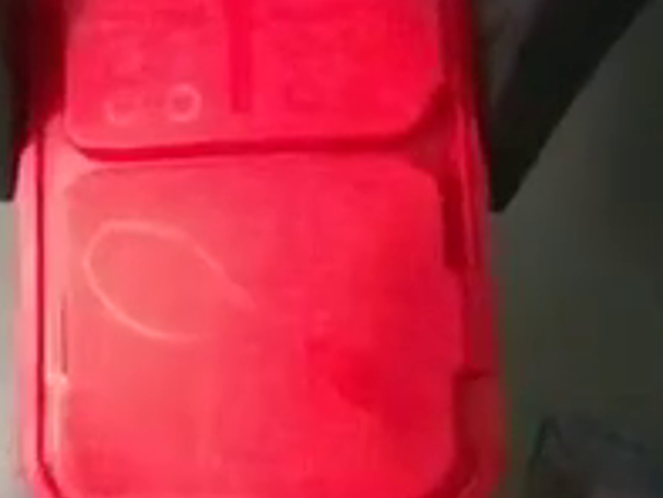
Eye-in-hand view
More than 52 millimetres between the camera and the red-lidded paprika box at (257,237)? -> yes
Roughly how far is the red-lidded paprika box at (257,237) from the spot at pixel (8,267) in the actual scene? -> 174 millimetres
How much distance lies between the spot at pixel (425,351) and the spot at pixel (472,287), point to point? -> 8 millimetres
